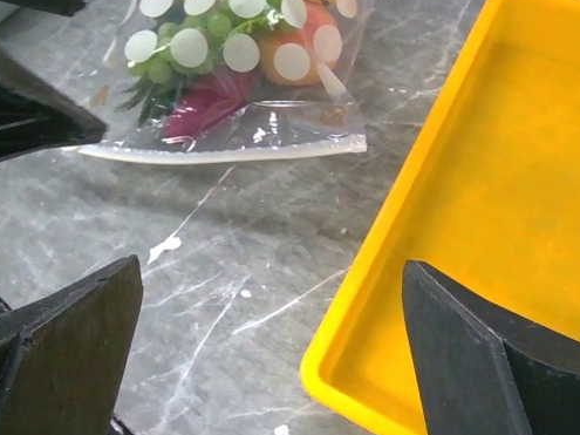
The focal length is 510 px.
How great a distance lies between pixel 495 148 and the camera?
430 mm

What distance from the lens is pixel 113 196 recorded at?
1.514ft

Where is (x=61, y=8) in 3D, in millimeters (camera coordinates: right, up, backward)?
(-131, 120, -287)

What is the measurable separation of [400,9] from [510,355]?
0.48 m

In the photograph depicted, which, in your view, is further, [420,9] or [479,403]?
[420,9]

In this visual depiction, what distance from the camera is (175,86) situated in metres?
0.42

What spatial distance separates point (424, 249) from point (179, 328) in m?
0.21

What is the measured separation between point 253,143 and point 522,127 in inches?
9.20

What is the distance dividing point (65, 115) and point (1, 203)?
0.968ft

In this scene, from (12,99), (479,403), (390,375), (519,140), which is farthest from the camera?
(519,140)

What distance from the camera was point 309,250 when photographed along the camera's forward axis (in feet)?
1.38

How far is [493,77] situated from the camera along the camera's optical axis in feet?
1.49

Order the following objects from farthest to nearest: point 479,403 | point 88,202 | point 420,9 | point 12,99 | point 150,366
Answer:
point 420,9, point 88,202, point 150,366, point 12,99, point 479,403

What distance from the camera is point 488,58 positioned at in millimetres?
458

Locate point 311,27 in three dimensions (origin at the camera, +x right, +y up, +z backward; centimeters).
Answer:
(1.7, 15.0, -39.9)

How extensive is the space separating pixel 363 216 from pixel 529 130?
16.1 cm

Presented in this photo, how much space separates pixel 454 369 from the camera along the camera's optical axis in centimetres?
10.3

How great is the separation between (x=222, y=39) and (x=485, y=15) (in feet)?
0.71

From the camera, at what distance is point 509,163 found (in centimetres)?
42.3

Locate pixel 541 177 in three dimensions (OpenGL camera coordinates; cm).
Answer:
(20.7, 3.3, -41.6)

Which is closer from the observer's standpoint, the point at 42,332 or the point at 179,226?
the point at 42,332

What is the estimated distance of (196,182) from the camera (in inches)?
17.97

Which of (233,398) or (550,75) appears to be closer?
(233,398)
